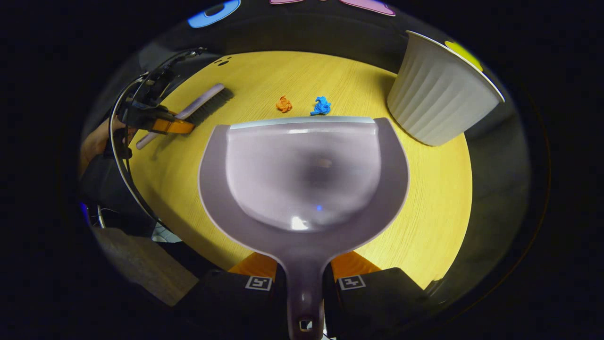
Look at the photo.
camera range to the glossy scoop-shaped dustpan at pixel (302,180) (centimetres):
16
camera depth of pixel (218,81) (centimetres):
36
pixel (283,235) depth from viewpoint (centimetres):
13
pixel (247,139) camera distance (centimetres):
17
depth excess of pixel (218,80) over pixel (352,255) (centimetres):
26
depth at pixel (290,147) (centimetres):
17
